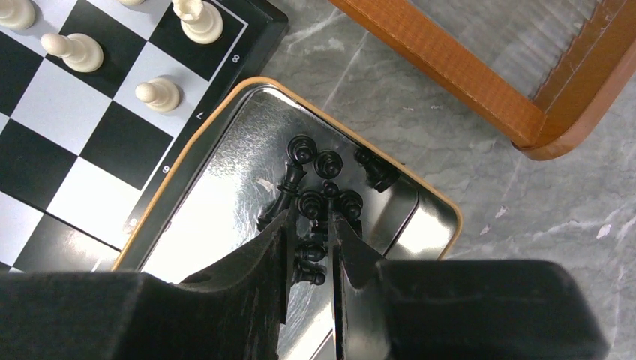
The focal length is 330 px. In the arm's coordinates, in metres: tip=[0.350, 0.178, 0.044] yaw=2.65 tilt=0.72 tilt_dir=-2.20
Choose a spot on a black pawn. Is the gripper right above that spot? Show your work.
Black pawn: pixel (328, 164)
Where the gripper would land: (307, 205)
Gap right in the picture ~ 0.011 m
Gap up in the picture ~ 0.022 m
Picture right, in the arm's axes = (cos(yaw), sin(yaw)) = (cos(2.65), sin(2.65)) = (-0.882, 0.472)
Picture up, in the arm's axes = (-sin(yaw), cos(yaw)) = (-0.472, -0.882)
Move = gap right * picture right + gap up * picture up = 0.011 * (-0.882, 0.472) + 0.022 * (-0.472, -0.882) = (-0.020, -0.014) m
Target = tip + move = (0.350, 0.178) + (-0.020, -0.014) = (0.330, 0.164) m
Length of the move = sqrt((-0.020)**2 + (-0.014)**2) = 0.024 m
Lined up (within 0.02 m)? 0.024 >= 0.02, so no
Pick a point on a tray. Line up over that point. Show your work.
Tray: pixel (215, 194)
Where the gripper would land: (307, 205)
Gap right in the picture ~ -0.050 m
Gap up in the picture ~ 0.005 m
Picture right, in the arm's axes = (cos(yaw), sin(yaw)) = (cos(2.65), sin(2.65)) = (-0.882, 0.472)
Picture up, in the arm's axes = (-sin(yaw), cos(yaw)) = (-0.472, -0.882)
Move = gap right * picture right + gap up * picture up = -0.050 * (-0.882, 0.472) + 0.005 * (-0.472, -0.882) = (0.042, -0.028) m
Target = tip + move = (0.350, 0.178) + (0.042, -0.028) = (0.392, 0.150) m
Length of the move = sqrt(0.042**2 + (-0.028)**2) = 0.050 m
Lined up before moving (within 0.02 m)? 0.050 >= 0.02, so no
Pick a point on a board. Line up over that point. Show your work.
Board: pixel (91, 148)
Where the gripper would land: (307, 205)
Gap right in the picture ~ -0.102 m
Gap up in the picture ~ 0.032 m
Picture right, in the arm's axes = (cos(yaw), sin(yaw)) = (cos(2.65), sin(2.65)) = (-0.882, 0.472)
Picture up, in the arm's axes = (-sin(yaw), cos(yaw)) = (-0.472, -0.882)
Move = gap right * picture right + gap up * picture up = -0.102 * (-0.882, 0.472) + 0.032 * (-0.472, -0.882) = (0.075, -0.076) m
Target = tip + move = (0.350, 0.178) + (0.075, -0.076) = (0.425, 0.102) m
Length of the move = sqrt(0.075**2 + (-0.076)**2) = 0.107 m
Lined up before moving (within 0.02 m)? 0.107 >= 0.02, so no
